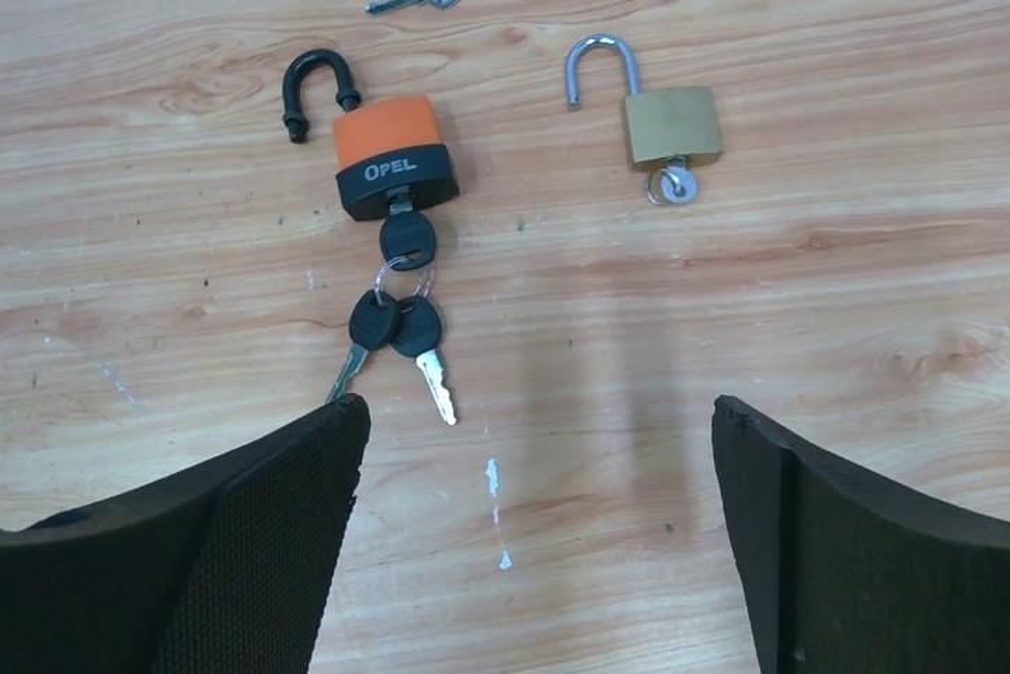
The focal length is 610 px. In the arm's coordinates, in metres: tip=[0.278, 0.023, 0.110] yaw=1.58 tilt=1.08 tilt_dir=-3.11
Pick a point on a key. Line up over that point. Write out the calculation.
Key: at (418, 333)
Going straight down, the gripper lands at: (557, 432)
Gap right in the image ~ -0.056 m
Gap up in the image ~ 0.039 m
Image right, in the arm's axes = (cos(yaw), sin(yaw)) = (cos(1.58), sin(1.58)) = (-0.009, 1.000)
Image up, in the arm's axes = (-sin(yaw), cos(yaw)) = (-1.000, -0.009)
Move = gap right * image right + gap up * image up = -0.056 * (-0.009, 1.000) + 0.039 * (-1.000, -0.009) = (-0.038, -0.056) m
New position = tip + move = (0.278, 0.023) + (-0.038, -0.056) = (0.240, -0.033) m
Distance to move = sqrt((-0.038)**2 + (-0.056)**2) = 0.068 m
Lined up before the move (within 0.02 m)? 0.068 >= 0.02, so no
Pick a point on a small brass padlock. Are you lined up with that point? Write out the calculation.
Small brass padlock: at (671, 115)
Going straight down, the gripper lands at: (557, 432)
Gap right in the image ~ 0.046 m
Gap up in the image ~ 0.130 m
Image right, in the arm's axes = (cos(yaw), sin(yaw)) = (cos(1.58), sin(1.58)) = (-0.009, 1.000)
Image up, in the arm's axes = (-sin(yaw), cos(yaw)) = (-1.000, -0.009)
Move = gap right * image right + gap up * image up = 0.046 * (-0.009, 1.000) + 0.130 * (-1.000, -0.009) = (-0.130, 0.045) m
New position = tip + move = (0.278, 0.023) + (-0.130, 0.045) = (0.148, 0.068) m
Distance to move = sqrt((-0.130)**2 + 0.045**2) = 0.138 m
Lined up (within 0.02 m)? 0.138 >= 0.02, so no
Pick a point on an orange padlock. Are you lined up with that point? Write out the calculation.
Orange padlock: at (393, 153)
Going straight down, the gripper lands at: (557, 432)
Gap right in the image ~ -0.065 m
Gap up in the image ~ 0.107 m
Image right, in the arm's axes = (cos(yaw), sin(yaw)) = (cos(1.58), sin(1.58)) = (-0.009, 1.000)
Image up, in the arm's axes = (-sin(yaw), cos(yaw)) = (-1.000, -0.009)
Move = gap right * image right + gap up * image up = -0.065 * (-0.009, 1.000) + 0.107 * (-1.000, -0.009) = (-0.106, -0.066) m
New position = tip + move = (0.278, 0.023) + (-0.106, -0.066) = (0.172, -0.043) m
Distance to move = sqrt((-0.106)**2 + (-0.066)**2) = 0.125 m
Lined up (within 0.02 m)? 0.125 >= 0.02, so no
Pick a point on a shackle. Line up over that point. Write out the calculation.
Shackle: at (601, 41)
Going straight down, the gripper lands at: (557, 432)
Gap right in the image ~ 0.018 m
Gap up in the image ~ 0.169 m
Image right, in the arm's axes = (cos(yaw), sin(yaw)) = (cos(1.58), sin(1.58)) = (-0.009, 1.000)
Image up, in the arm's axes = (-sin(yaw), cos(yaw)) = (-1.000, -0.009)
Move = gap right * image right + gap up * image up = 0.018 * (-0.009, 1.000) + 0.169 * (-1.000, -0.009) = (-0.169, 0.016) m
New position = tip + move = (0.278, 0.023) + (-0.169, 0.016) = (0.109, 0.039) m
Distance to move = sqrt((-0.169)**2 + 0.016**2) = 0.170 m
Lined up before the move (within 0.02 m)? 0.170 >= 0.02, so no
